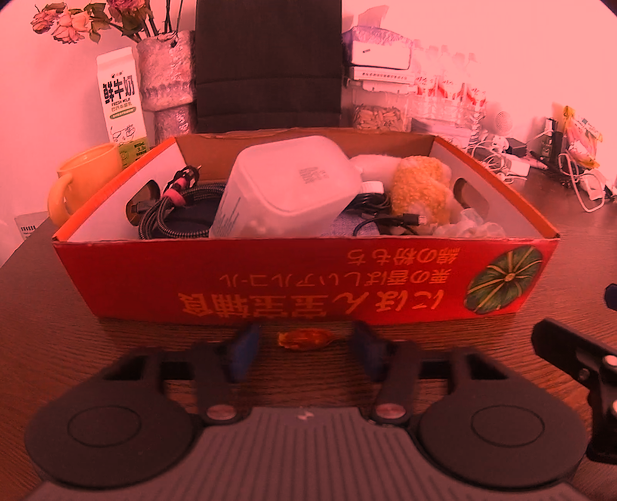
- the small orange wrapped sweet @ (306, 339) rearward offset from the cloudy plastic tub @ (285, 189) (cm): 3
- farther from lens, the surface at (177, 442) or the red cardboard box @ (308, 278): red cardboard box @ (308, 278)
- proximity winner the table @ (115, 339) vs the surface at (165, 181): table @ (115, 339)
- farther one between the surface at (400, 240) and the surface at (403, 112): surface at (403, 112)
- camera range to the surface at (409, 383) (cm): 7
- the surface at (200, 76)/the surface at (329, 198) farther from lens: surface at (200, 76)
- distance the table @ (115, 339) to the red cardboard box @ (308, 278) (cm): 14
